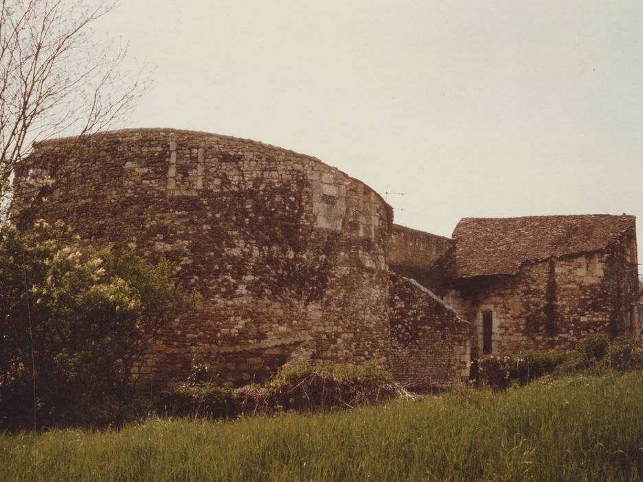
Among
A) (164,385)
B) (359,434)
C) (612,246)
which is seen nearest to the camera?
(359,434)

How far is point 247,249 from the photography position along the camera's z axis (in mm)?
12168

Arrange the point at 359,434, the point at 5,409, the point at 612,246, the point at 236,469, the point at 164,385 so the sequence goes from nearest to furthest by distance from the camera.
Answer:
the point at 236,469 → the point at 359,434 → the point at 5,409 → the point at 164,385 → the point at 612,246

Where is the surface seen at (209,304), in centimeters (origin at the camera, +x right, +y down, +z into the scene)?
(-220, 124, 1181)

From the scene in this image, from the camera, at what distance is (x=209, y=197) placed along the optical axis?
12.1 m

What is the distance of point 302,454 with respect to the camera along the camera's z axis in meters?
5.21

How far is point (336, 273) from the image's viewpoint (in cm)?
1329

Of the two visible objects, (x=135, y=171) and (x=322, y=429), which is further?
(x=135, y=171)

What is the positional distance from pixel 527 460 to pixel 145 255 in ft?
28.9

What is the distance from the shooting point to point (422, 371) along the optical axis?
16665mm

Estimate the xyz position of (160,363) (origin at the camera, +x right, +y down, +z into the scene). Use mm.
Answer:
(-3099, 2351, 11499)

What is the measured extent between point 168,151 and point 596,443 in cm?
965

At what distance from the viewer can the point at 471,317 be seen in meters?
25.5

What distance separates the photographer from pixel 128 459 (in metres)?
5.13

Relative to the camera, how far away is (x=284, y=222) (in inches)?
497

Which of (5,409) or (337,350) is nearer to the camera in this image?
(5,409)

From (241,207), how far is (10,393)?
5688 mm

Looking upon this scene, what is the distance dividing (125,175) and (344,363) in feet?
20.0

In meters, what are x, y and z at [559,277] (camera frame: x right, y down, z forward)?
(9.46, 1.44, 23.78)

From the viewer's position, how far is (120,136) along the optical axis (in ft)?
40.6

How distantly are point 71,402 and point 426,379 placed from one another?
34.8 feet

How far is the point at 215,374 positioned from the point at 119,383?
231 centimetres
